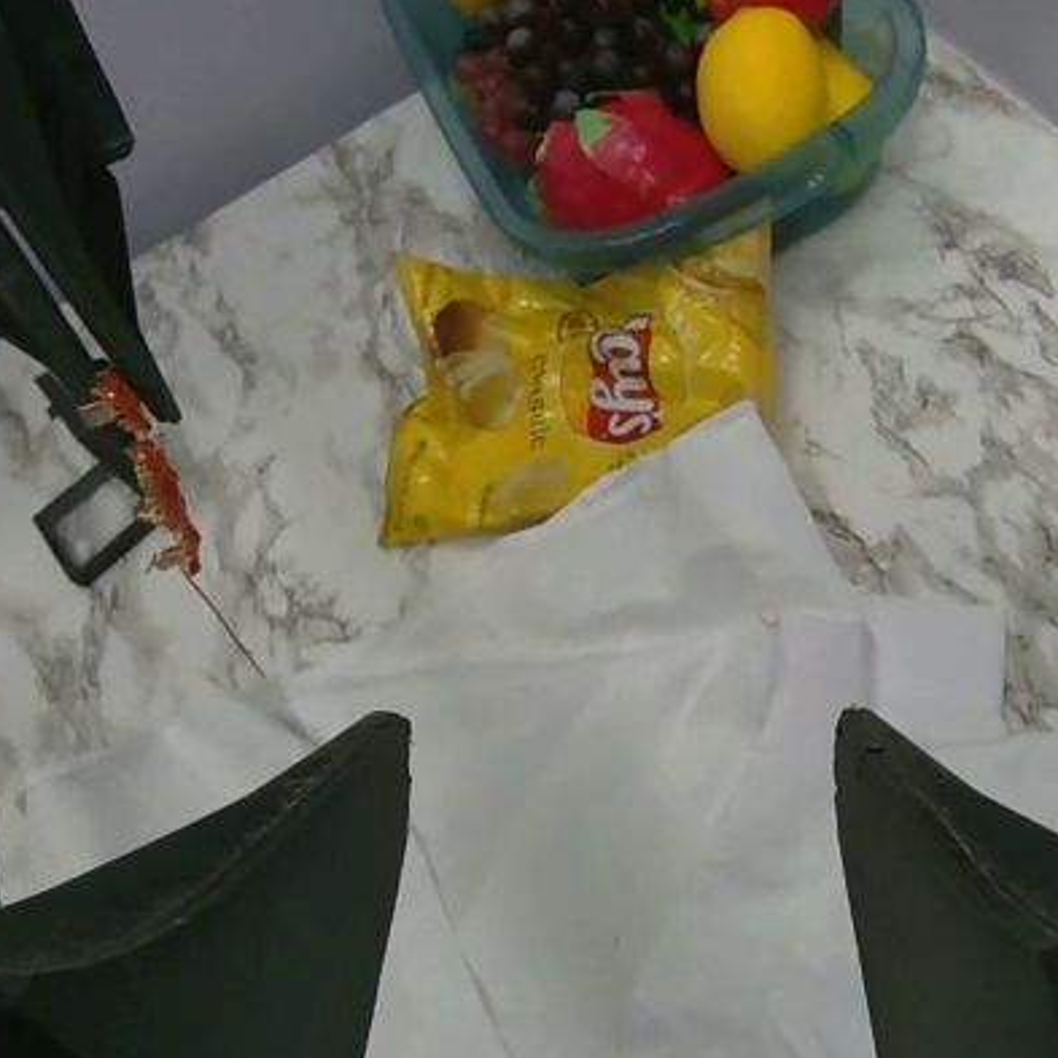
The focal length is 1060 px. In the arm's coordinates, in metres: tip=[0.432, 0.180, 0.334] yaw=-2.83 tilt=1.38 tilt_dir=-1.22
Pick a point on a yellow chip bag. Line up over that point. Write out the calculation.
Yellow chip bag: pixel (561, 383)
Where the gripper would land: (817, 1010)
Gap right in the picture ≈ -0.109 m
Gap up in the picture ≈ 0.319 m
Picture right, in the arm's axes = (cos(yaw), sin(yaw)) = (cos(-2.83), sin(-2.83)) = (-0.952, -0.307)
Picture up, in the arm's axes = (-sin(yaw), cos(yaw)) = (0.307, -0.952)
Move = gap right × picture right + gap up × picture up = -0.109 × (-0.952, -0.307) + 0.319 × (0.307, -0.952) = (0.202, -0.270) m
New position = tip + move = (0.432, 0.180) + (0.202, -0.270) = (0.634, -0.090) m
Length of the move = √(0.202² + (-0.270)²) = 0.337 m
Lined up before the move (within 0.02 m)? 0.337 ≥ 0.02, so no
